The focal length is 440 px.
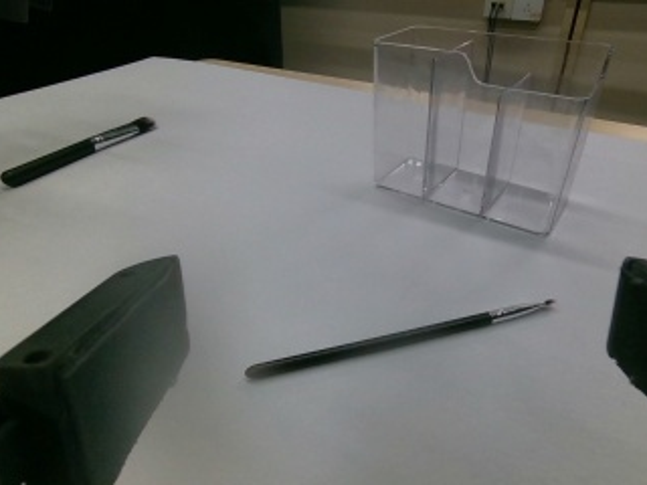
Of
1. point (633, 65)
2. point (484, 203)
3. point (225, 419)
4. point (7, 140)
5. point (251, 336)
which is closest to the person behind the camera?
point (225, 419)

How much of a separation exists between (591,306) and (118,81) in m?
0.593

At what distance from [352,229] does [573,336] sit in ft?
0.452

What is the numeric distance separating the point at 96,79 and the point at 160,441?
56.6cm

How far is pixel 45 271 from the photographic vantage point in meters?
0.267

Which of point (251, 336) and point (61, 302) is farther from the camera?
point (61, 302)

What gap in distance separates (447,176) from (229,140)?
214 millimetres

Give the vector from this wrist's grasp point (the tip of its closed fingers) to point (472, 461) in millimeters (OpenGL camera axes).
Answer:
(36, -73, -43)

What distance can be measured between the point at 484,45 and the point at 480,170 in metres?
0.087

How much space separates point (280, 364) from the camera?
7.64 inches

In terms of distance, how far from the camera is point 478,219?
0.912ft

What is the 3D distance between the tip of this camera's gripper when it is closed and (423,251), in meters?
0.149

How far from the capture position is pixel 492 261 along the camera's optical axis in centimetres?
24.2

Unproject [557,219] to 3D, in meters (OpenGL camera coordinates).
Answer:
(0.145, 0.014, -0.262)

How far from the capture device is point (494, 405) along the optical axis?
0.562 ft

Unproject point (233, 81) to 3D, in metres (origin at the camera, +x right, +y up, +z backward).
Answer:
(-0.111, 0.200, -0.555)

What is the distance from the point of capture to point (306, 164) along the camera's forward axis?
0.356 m

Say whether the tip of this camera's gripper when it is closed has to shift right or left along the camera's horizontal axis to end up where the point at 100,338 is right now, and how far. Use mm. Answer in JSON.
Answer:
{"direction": "left", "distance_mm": 49}

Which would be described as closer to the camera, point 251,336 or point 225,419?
point 225,419

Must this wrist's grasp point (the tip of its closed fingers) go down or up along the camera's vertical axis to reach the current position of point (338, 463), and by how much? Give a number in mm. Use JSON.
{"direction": "down", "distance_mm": 74}

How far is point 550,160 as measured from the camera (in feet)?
0.760

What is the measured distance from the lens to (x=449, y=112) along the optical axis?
0.253m

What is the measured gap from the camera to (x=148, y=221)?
30.4cm

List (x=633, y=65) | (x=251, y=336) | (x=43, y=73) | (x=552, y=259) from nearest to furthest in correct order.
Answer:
(x=251, y=336) → (x=552, y=259) → (x=43, y=73) → (x=633, y=65)

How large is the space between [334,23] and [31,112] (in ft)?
4.419

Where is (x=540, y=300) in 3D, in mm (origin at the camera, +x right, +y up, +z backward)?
(111, -29, -215)

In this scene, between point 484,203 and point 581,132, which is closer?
point 581,132
